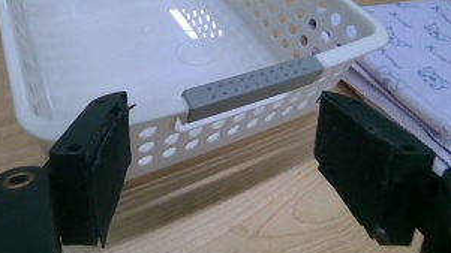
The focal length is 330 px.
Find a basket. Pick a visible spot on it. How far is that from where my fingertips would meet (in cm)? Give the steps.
Where the fingertips would meet: pixel (216, 117), depth ≈ 11.4 cm
Basket: pixel (165, 9), depth ≈ 32.1 cm
Forward = object depth − fingertip depth = 32.1 − 11.4 = 20.7 cm
Right of the fingertips ≈ -3.3 cm
Down from the fingertips ≈ -9.3 cm
Distance = √(forward² + right² + down²) = √(20.7² + (-3.3)² + (-9.3)²) = 22.9 cm
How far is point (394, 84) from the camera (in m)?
0.241
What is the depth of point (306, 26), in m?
0.250
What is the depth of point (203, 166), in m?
0.214
